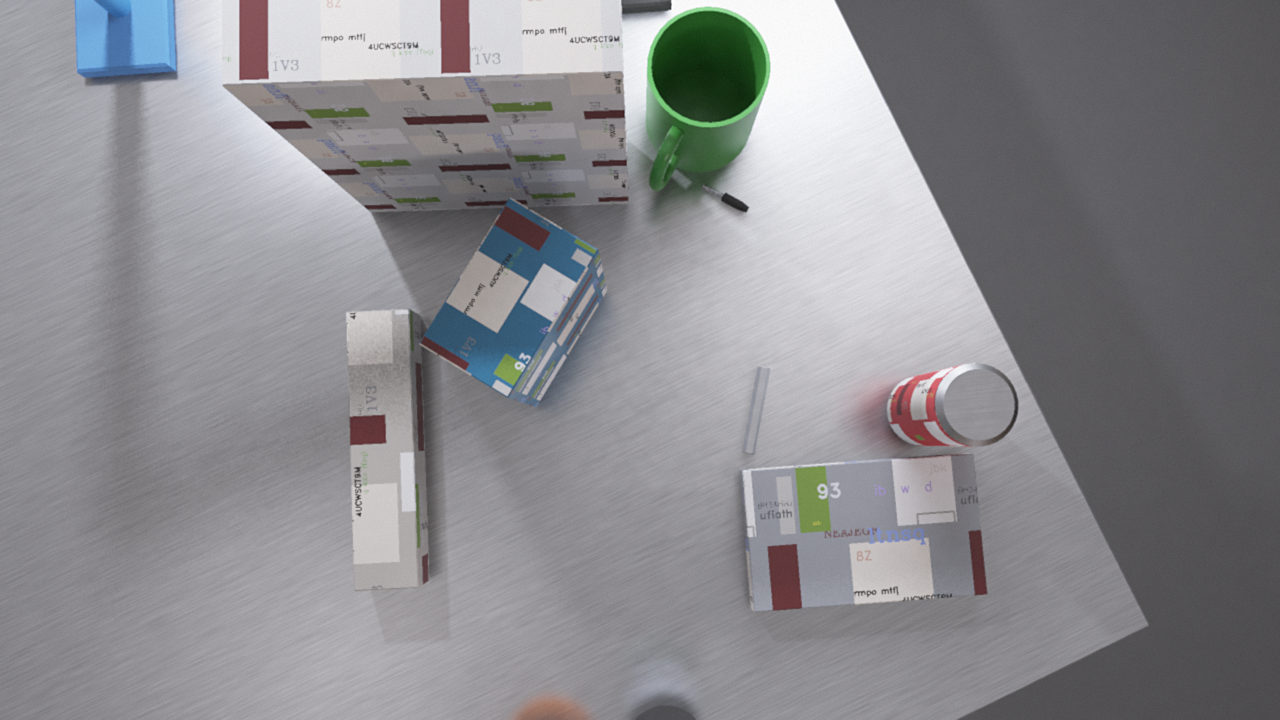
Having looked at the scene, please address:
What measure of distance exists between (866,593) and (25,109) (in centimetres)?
74.2

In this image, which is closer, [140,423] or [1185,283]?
[140,423]

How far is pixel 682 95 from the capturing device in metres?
0.79

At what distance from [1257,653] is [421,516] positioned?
130.3 centimetres

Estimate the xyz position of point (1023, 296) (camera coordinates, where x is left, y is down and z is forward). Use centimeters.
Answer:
(-56.6, -9.4, 150.1)

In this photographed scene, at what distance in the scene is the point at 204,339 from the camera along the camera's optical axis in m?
0.78

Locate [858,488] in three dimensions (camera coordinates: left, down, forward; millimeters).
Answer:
(-160, 94, 747)

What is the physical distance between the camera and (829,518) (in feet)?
2.45

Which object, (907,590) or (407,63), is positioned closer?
(407,63)

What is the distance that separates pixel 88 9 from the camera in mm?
784

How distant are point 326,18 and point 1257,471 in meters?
1.47

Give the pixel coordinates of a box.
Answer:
(387, 450)

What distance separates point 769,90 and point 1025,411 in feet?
1.04

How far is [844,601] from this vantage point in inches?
29.16

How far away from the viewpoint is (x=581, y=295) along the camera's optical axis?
0.66 meters

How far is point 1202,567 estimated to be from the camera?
1470mm

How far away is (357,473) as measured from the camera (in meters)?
0.73

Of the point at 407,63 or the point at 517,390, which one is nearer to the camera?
the point at 407,63
